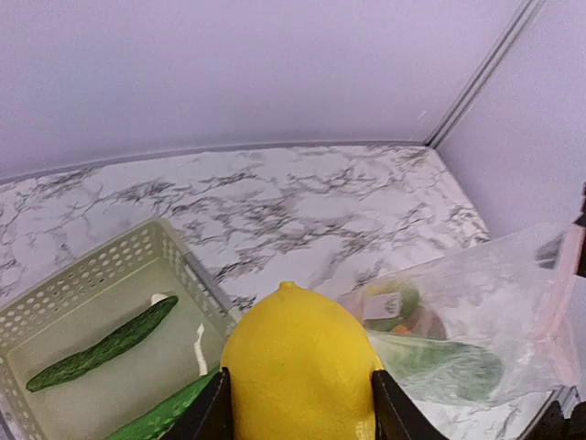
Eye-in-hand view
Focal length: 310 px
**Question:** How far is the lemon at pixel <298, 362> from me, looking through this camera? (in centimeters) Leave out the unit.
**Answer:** 7.9

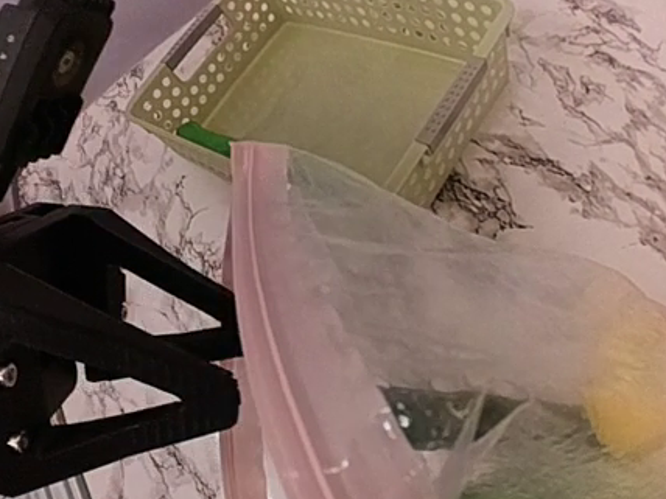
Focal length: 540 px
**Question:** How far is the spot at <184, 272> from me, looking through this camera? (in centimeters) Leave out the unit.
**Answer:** 18.3

